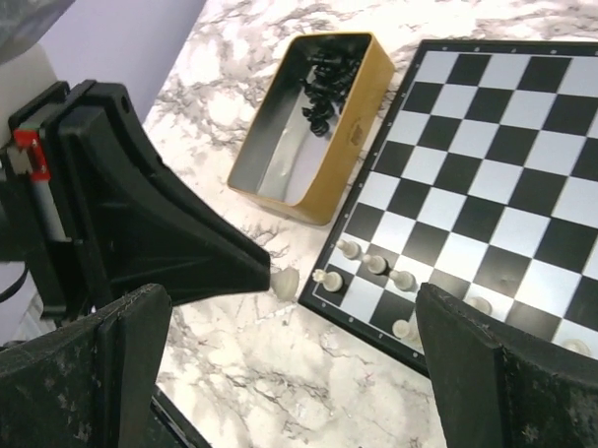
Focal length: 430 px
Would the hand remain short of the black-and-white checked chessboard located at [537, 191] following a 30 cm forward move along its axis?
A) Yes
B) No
B
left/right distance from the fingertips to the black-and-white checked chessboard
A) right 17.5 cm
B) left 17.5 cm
A
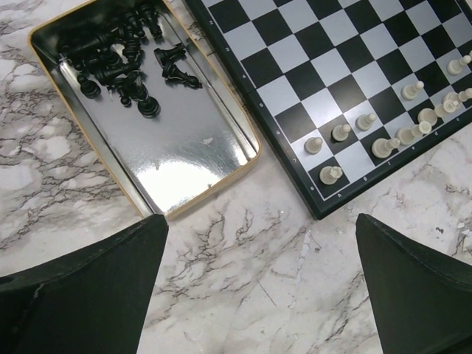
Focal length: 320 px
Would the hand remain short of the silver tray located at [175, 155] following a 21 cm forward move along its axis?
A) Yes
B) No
B
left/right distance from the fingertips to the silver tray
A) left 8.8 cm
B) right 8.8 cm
A
